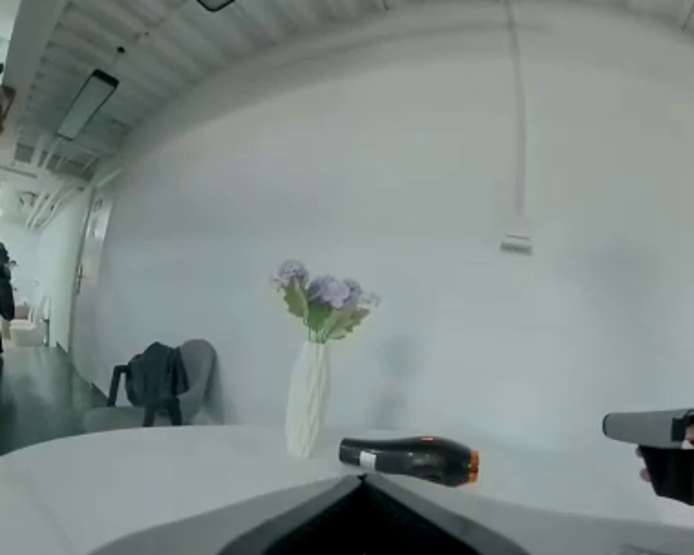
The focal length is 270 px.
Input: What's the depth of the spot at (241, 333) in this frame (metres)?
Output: Around 1.093 metres.
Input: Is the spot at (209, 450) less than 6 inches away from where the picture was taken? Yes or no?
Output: no
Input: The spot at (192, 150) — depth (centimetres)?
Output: It's 158.9 centimetres away.
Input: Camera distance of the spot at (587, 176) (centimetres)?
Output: 67.6 centimetres or so.
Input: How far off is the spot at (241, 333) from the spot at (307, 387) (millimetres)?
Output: It's about 767 millimetres.
